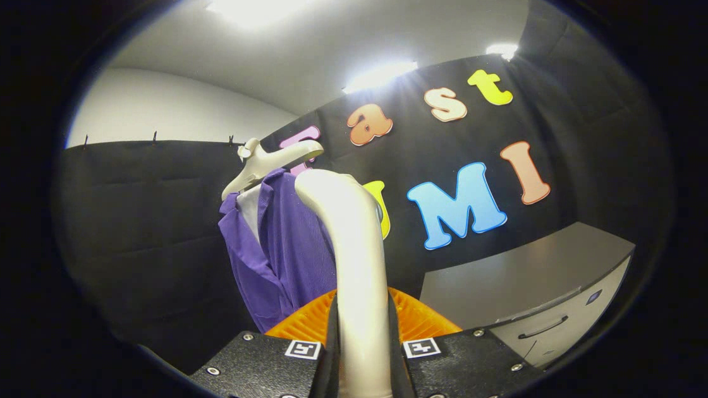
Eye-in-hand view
which is nearer, the point at <220, 162> or the shirt @ <285, 249>
Options: the point at <220, 162> | the shirt @ <285, 249>
the shirt @ <285, 249>
When you look at this picture and think about how far things are from the camera, which would you say is nearer, the steamer @ <354, 268> or the point at <415, 143>?
Options: the point at <415, 143> | the steamer @ <354, 268>
the steamer @ <354, 268>
Please estimate how far the shirt @ <285, 249> lies from the steamer @ <354, 268>.
Options: 50.4 centimetres | 31.1 centimetres
31.1 centimetres
Distance of the point at <225, 323> from the lens?
Options: 42.9 centimetres | 112.5 centimetres | 69.5 centimetres
69.5 centimetres
How far is the point at <261, 242> from where the picture was taken?
Options: 69.8 centimetres | 41.8 centimetres
41.8 centimetres
Compute the depth of the point at <480, 220> in camera coordinates.
Options: 69.8 centimetres | 32.0 centimetres
69.8 centimetres
How far away from the viewer does the point at <393, 100> sit?
Options: 54.7 centimetres | 94.8 centimetres
94.8 centimetres
Could you estimate how far the point at <324, 88> is from the camera?
Options: 64.0 centimetres | 133.0 centimetres | 30.8 centimetres | 276.5 centimetres
276.5 centimetres
